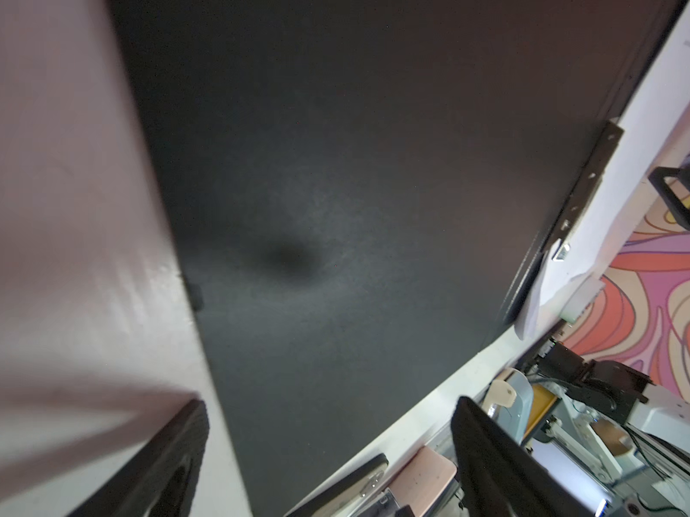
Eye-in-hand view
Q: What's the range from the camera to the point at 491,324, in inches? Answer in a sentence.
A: The distance between the lens and the point at 491,324 is 10.7 in.
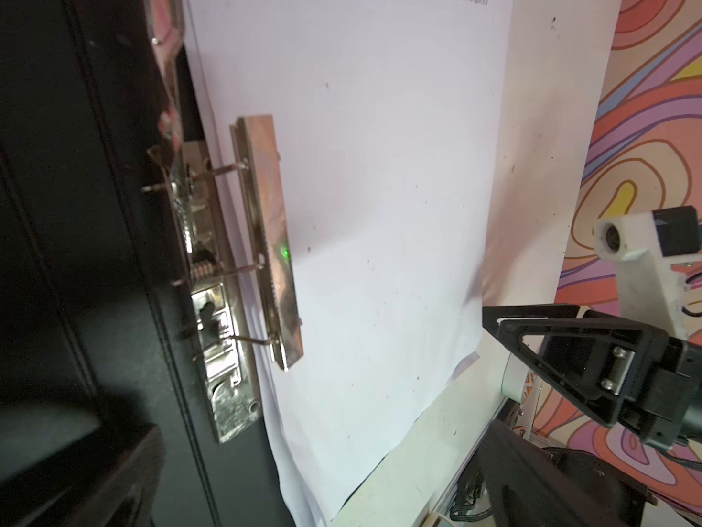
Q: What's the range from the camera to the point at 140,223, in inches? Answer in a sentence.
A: The distance between the lens and the point at 140,223 is 3.1 in.
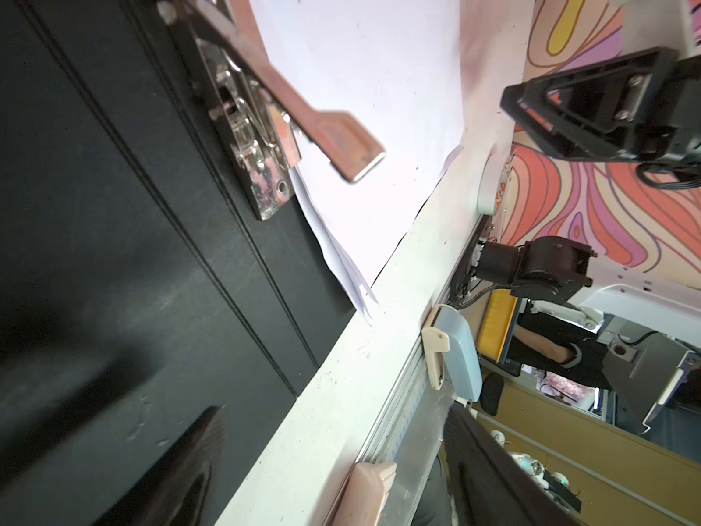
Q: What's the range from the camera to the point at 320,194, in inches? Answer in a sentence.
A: The distance between the lens and the point at 320,194 is 5.7 in.
